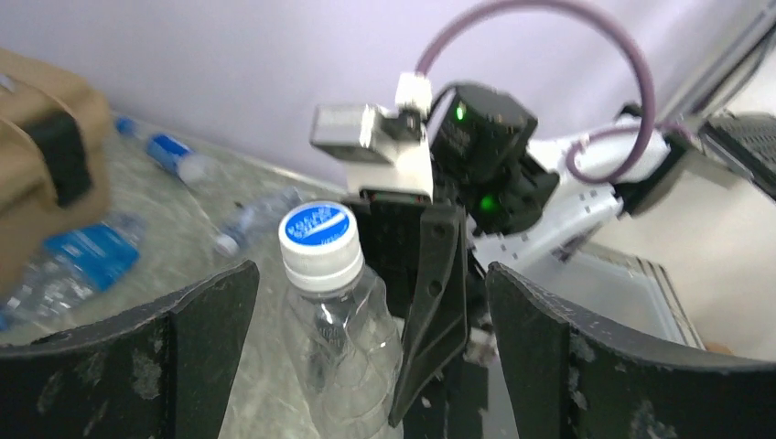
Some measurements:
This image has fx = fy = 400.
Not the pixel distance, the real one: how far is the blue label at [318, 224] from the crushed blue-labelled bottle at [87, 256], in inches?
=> 19.3
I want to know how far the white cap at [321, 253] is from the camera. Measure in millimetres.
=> 145
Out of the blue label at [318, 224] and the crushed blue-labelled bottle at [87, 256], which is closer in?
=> blue label
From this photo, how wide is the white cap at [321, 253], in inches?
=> 1.1
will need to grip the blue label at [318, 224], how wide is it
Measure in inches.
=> 1.0
